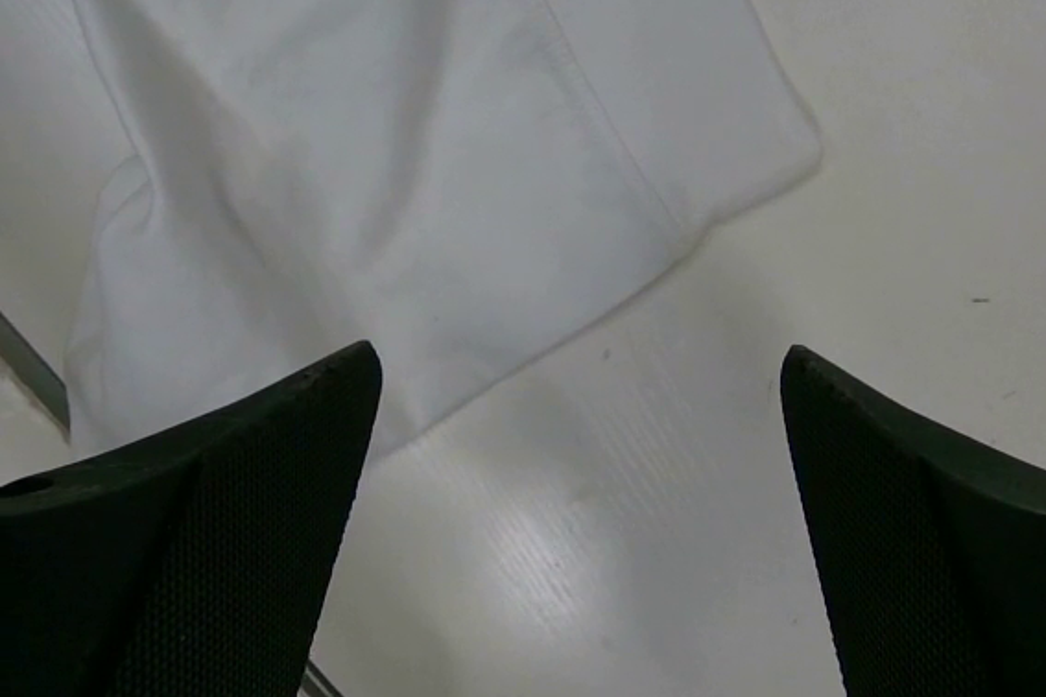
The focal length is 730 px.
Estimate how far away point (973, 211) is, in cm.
30.0
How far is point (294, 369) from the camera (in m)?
0.264
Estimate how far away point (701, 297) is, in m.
0.302
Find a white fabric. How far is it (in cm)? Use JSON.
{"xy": [439, 80], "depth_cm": 27.8}
